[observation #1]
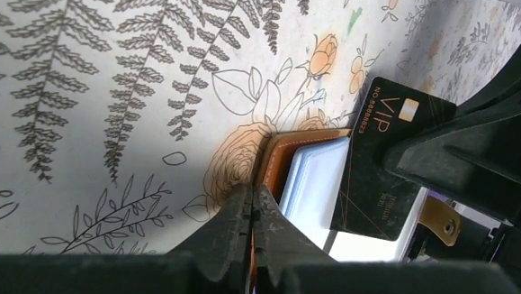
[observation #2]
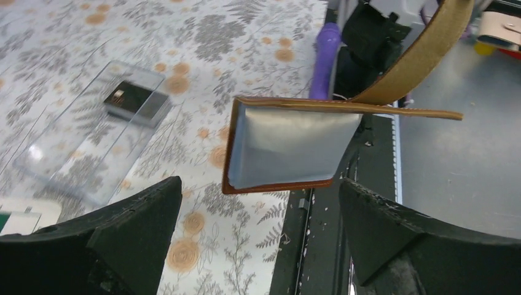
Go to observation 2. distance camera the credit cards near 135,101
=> ~41.3 cm.
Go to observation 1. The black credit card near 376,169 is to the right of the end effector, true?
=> Yes.
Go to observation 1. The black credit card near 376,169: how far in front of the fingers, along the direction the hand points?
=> ~4.3 cm.
